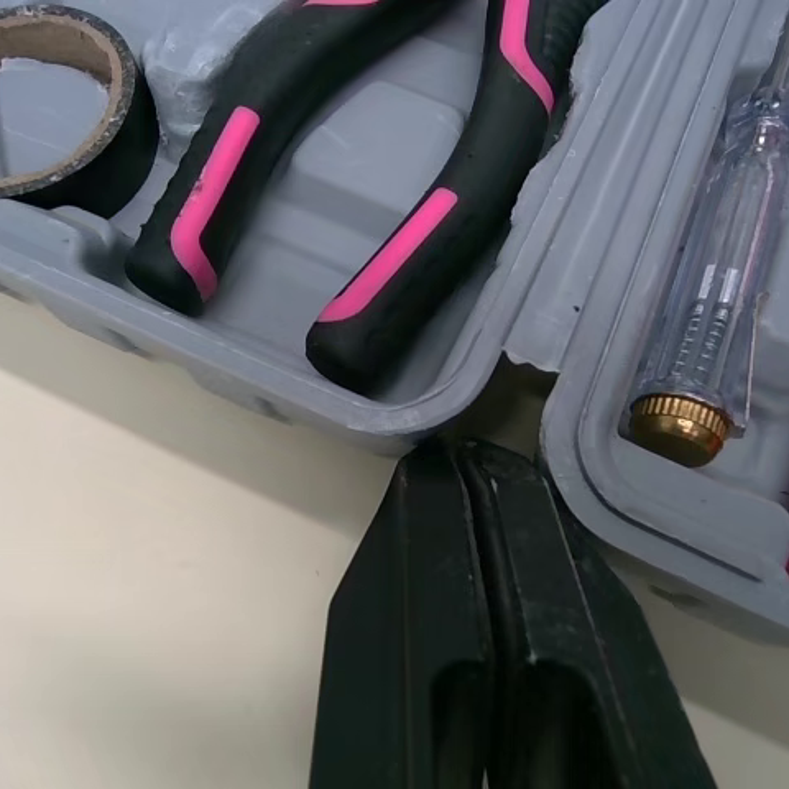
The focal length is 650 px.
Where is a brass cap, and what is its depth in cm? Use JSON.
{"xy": [684, 431], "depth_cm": 8.7}
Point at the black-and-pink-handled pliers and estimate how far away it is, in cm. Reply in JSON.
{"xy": [311, 45], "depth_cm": 10.8}
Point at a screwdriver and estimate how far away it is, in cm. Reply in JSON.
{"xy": [691, 395], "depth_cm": 8.9}
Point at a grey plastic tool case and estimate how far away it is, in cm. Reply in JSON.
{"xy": [564, 303], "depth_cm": 9.2}
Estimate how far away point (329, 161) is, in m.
0.108
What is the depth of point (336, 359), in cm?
9.1
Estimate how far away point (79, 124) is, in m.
0.109
